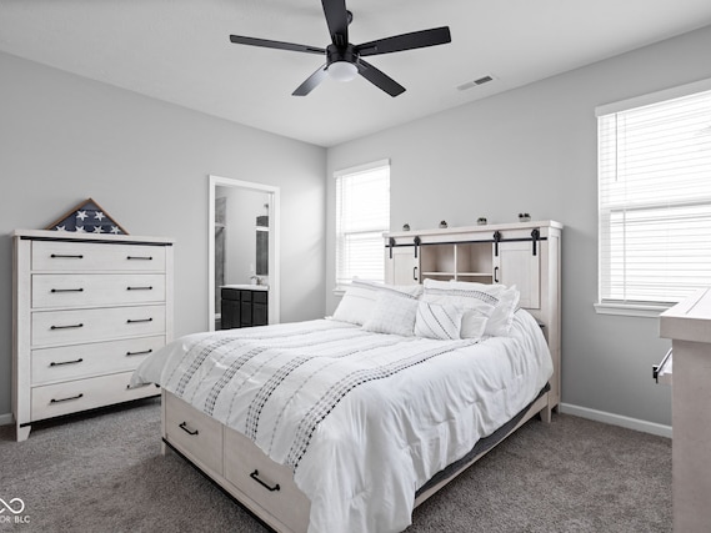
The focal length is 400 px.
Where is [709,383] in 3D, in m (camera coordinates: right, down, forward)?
(0.70, 0.23, 0.75)

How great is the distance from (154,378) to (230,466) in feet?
2.81

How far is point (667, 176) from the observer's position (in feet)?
8.84

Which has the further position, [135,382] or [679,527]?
[135,382]

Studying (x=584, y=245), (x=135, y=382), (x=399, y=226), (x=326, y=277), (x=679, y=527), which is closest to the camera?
(x=679, y=527)

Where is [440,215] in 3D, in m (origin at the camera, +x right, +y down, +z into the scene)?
(0.88, -0.52, 4.02)

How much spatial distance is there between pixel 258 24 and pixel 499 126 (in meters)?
2.18

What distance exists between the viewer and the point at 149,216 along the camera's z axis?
3790 mm

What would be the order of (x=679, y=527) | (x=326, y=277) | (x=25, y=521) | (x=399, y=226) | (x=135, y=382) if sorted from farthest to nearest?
(x=326, y=277) → (x=399, y=226) → (x=135, y=382) → (x=25, y=521) → (x=679, y=527)

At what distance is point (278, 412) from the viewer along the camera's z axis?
5.24 ft

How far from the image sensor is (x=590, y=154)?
3006 millimetres

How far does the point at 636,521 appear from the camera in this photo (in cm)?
178

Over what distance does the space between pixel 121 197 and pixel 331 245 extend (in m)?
2.38

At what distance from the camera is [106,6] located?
8.13 feet

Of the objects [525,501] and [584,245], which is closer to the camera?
[525,501]

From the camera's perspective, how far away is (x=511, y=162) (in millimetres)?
3469

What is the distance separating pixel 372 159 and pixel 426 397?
3481mm

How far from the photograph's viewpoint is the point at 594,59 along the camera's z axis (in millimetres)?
2948

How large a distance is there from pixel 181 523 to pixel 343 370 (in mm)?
1043

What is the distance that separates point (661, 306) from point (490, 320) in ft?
4.00

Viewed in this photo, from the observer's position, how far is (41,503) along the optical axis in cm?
202

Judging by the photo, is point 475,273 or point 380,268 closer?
point 475,273

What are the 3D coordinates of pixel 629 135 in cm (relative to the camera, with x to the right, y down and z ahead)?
(203, -97, 285)
